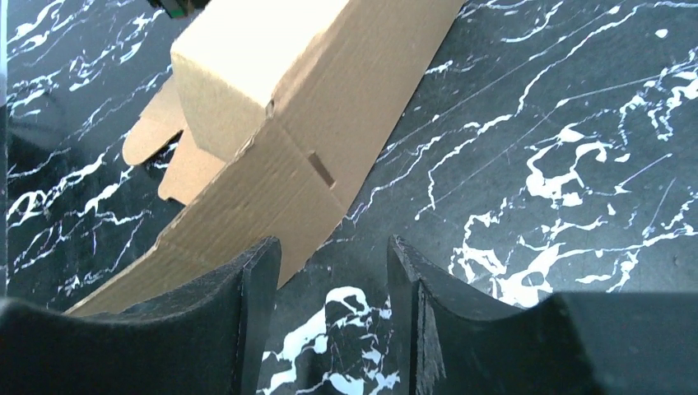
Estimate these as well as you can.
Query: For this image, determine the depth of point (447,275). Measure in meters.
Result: 0.10 m.
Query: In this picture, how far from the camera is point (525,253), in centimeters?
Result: 16 cm.
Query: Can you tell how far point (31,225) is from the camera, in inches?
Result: 10 in.
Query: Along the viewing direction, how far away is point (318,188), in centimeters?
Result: 16 cm.
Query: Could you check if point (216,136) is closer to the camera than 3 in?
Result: No.
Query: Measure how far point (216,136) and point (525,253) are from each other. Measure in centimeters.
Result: 14 cm.
